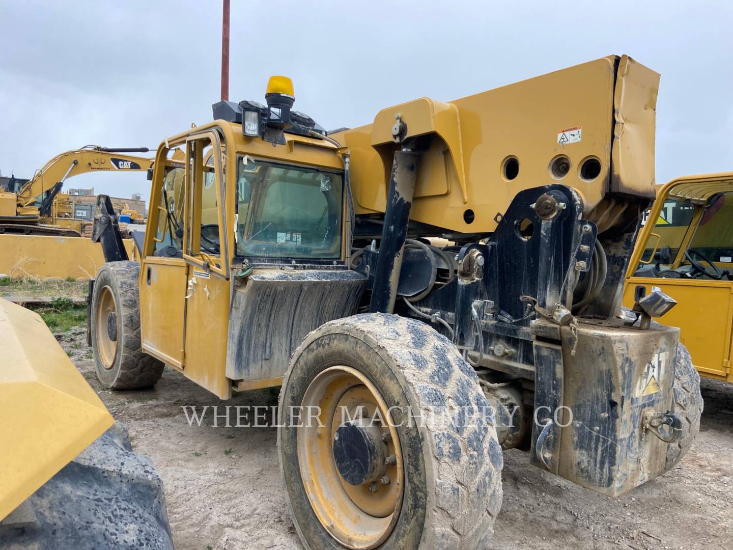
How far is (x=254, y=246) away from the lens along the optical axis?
11.6 feet

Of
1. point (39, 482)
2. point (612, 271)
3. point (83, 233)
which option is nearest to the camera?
point (39, 482)

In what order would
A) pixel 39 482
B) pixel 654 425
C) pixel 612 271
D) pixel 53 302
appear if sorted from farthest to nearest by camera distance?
pixel 53 302, pixel 612 271, pixel 654 425, pixel 39 482

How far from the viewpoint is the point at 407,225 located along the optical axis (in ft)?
10.9

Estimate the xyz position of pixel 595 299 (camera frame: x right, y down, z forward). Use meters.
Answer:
(1.21, 0.13, 2.87)

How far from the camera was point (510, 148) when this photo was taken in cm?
275

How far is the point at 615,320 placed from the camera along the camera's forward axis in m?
2.75

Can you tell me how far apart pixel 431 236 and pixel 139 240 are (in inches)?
127

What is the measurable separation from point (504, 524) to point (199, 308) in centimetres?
238

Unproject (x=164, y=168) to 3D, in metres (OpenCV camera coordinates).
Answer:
(-1.75, -0.92, 4.73)

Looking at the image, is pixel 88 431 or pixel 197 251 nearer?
pixel 88 431

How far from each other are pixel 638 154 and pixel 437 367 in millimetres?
1341

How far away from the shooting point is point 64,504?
64.1 inches

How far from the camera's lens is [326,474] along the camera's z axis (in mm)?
2742

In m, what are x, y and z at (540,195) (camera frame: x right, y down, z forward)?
(0.79, -0.36, 2.47)

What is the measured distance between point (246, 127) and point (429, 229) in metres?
1.31

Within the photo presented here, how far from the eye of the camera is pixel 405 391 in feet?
7.20

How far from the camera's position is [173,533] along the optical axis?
2.90 m

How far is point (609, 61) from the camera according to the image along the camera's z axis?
7.77ft

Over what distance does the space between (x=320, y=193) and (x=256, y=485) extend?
2.00 m

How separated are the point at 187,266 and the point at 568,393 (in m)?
2.76

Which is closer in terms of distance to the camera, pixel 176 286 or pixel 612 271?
pixel 612 271

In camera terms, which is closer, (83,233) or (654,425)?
(654,425)
